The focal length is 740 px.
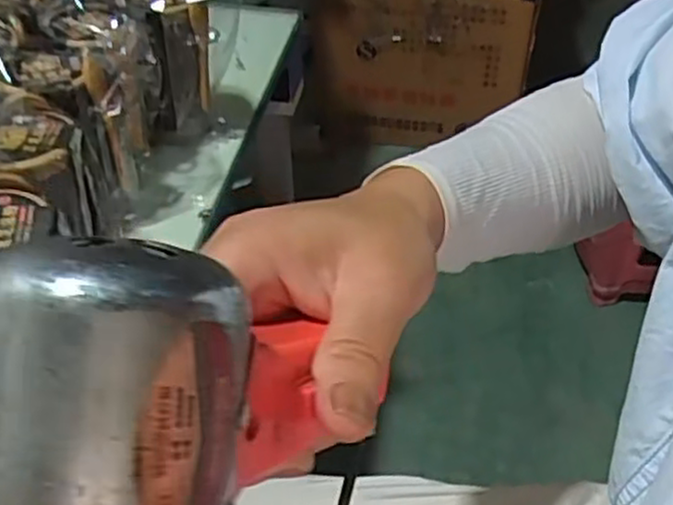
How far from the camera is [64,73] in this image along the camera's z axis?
55.2 cm

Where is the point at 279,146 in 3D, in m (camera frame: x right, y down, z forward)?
(-0.106, -0.205, 1.434)

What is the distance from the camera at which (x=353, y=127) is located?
1699mm

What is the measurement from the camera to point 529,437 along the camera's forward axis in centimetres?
116.9

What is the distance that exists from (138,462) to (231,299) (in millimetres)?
37

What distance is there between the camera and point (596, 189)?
0.348m

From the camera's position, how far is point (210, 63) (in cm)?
66.6

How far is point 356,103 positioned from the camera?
5.444 ft

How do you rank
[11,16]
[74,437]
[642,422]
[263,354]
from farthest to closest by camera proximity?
[11,16], [642,422], [263,354], [74,437]

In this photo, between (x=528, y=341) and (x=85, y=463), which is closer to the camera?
(x=85, y=463)

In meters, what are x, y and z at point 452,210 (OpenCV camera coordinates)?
(0.046, -0.017, 0.285)

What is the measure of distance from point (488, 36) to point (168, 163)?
1003 millimetres

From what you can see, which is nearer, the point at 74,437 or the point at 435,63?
the point at 74,437

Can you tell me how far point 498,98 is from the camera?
1.607 metres

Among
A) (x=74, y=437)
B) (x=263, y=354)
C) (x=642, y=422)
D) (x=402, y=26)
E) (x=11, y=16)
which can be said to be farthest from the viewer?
(x=402, y=26)

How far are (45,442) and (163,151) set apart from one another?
23.10 inches

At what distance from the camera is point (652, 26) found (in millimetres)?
325

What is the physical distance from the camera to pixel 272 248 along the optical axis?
22.6 cm

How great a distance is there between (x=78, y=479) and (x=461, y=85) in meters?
1.553

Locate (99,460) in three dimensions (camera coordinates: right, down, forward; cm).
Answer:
(-4.1, 3.6, 13.9)

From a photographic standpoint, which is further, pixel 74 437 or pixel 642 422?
pixel 642 422

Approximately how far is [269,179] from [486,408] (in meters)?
0.628

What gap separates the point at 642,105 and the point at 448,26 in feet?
4.172
